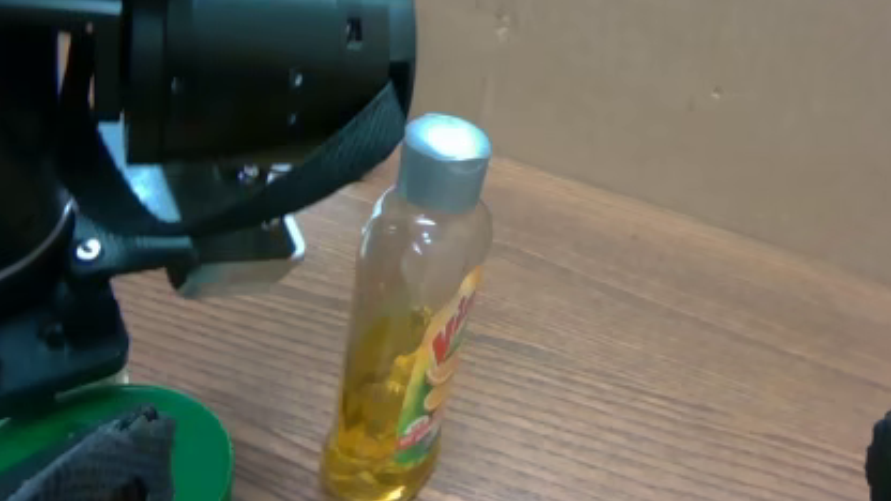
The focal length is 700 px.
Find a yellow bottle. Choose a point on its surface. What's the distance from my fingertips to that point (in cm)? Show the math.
Where the fingertips would meet: pixel (536, 440), depth ≈ 9.5 cm
Yellow bottle: pixel (427, 232), depth ≈ 24.0 cm
Ahead = object depth - fingertip depth = 24.0 - 9.5 = 14.5 cm
Right of the fingertips ≈ -3.8 cm
Down from the fingertips ≈ -1.9 cm
Distance = √(ahead² + right² + down²) = √(14.5² + (-3.8)² + (-1.9)²) = 15.1 cm
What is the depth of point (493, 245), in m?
0.50
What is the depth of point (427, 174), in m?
0.23
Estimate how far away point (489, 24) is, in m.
0.61
